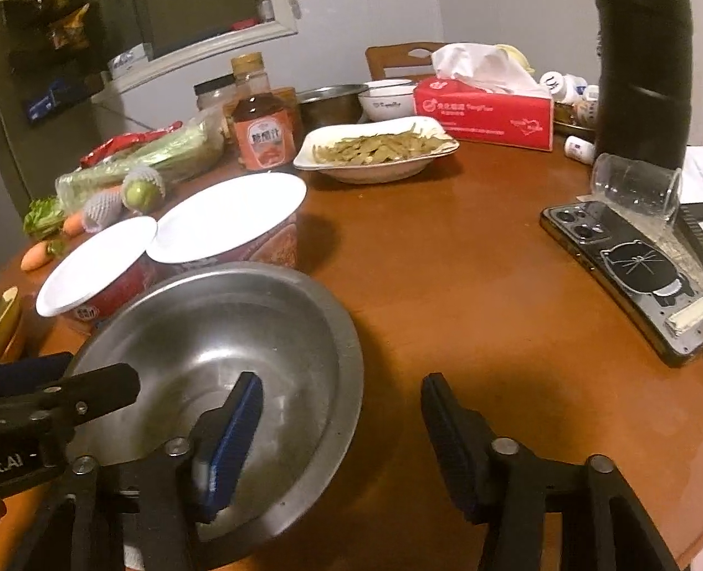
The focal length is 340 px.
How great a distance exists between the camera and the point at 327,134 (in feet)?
1.298

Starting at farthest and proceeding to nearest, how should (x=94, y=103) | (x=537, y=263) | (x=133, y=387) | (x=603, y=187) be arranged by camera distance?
(x=94, y=103), (x=603, y=187), (x=537, y=263), (x=133, y=387)

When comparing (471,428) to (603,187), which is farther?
(603,187)

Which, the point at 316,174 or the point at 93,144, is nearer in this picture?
the point at 316,174

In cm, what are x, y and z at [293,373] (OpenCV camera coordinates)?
(-2.7, 4.0, 15.2)

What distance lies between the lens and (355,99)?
0.473 metres

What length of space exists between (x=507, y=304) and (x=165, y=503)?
0.593ft

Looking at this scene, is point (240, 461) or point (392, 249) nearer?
point (240, 461)

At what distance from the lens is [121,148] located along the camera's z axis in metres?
0.434

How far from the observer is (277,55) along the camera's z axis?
1.119m

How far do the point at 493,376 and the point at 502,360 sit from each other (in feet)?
0.037

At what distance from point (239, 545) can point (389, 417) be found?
3.40 inches

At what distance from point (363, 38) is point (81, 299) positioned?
1428mm

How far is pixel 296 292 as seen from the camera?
0.147 metres

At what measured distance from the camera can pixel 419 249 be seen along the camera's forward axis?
9.00 inches

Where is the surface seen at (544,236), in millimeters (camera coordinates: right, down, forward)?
(142, -36, 221)

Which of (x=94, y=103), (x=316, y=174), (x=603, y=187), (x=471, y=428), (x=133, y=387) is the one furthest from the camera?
(x=94, y=103)

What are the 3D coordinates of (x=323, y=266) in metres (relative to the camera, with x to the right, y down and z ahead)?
(-0.019, -0.013, 0.230)

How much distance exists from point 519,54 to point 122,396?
31.29 inches

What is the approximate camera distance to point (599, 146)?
0.802 ft

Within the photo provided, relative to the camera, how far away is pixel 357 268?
0.222 meters

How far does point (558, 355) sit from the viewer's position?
0.146 meters

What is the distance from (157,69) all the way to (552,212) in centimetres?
147.9
